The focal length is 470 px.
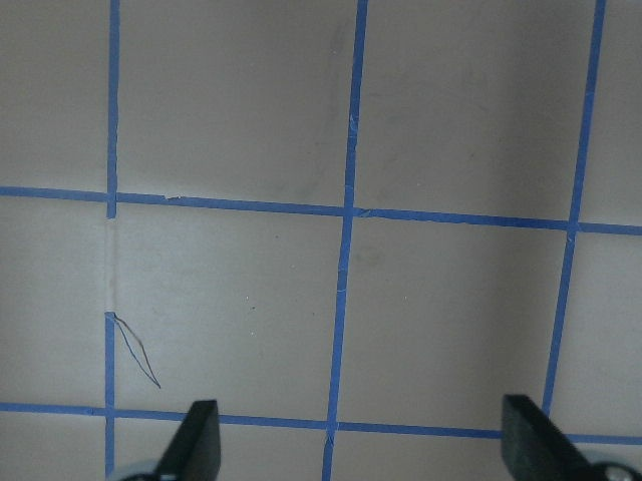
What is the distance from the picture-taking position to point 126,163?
1.576 ft

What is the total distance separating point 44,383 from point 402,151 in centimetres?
46.5

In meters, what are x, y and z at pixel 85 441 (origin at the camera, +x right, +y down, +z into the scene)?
(-0.268, 0.227, 0.525)

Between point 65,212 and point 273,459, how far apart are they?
0.353 meters

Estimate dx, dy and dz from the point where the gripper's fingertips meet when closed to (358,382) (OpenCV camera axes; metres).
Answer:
(0.028, 0.100, 0.357)

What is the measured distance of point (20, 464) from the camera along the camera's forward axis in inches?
20.82

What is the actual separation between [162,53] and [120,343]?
0.308 meters

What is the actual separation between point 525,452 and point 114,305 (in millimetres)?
468

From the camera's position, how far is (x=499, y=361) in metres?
0.515

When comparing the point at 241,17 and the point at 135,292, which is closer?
the point at 241,17

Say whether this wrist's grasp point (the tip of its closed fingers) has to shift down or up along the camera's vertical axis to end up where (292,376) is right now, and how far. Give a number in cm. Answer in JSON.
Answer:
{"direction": "down", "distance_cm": 9.3}

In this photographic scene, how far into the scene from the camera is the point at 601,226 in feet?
1.622

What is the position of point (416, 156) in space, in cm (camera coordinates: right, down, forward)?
(9.7, -8.7, 48.2)

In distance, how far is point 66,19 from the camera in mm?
459

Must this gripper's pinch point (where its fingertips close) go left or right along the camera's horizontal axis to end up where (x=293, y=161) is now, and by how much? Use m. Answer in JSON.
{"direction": "left", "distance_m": 0.042}

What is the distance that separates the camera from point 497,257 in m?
0.498

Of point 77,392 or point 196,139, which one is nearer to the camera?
point 196,139

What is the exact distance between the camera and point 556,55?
469mm

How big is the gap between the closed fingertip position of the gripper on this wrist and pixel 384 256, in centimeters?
34.4

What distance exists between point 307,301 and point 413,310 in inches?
4.56

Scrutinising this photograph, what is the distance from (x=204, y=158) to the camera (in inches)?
18.92

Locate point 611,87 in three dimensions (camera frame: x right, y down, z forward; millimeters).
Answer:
(294, -156, 474)

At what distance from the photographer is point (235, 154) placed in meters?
0.480

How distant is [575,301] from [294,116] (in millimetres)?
360

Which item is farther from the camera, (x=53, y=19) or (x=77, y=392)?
(x=77, y=392)
